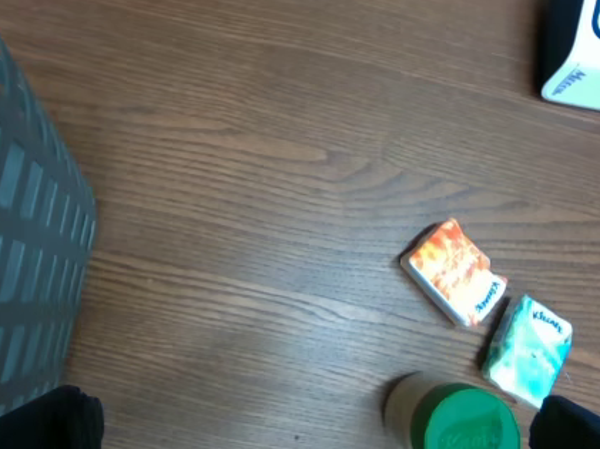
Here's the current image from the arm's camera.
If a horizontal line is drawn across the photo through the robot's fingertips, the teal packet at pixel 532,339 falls above it.
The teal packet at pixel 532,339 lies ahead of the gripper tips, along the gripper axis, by 22.6 cm.
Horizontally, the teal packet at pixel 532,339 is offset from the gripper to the right.
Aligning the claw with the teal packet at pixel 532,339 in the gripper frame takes 17.5 cm right and 15.2 cm down.
